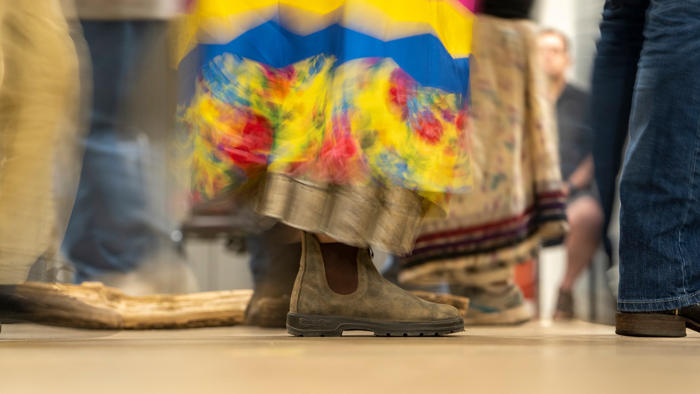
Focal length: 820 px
**If you measured the brown leather shoe near column 361, row 303 with a tape, what would you get along its longest side?**
0.9 feet

**Where along the depth axis is the blurred dancing skirt near column 499, row 166, counting from the camera?**
6.0 feet

**How far from the camera would you say the brown leather shoe near column 361, row 303 is?**
4.1 feet

**how long the black rubber sole near column 367, row 324 in real life**
0.9 feet

**distance camera the black rubber sole near column 367, row 324**
4.1 feet

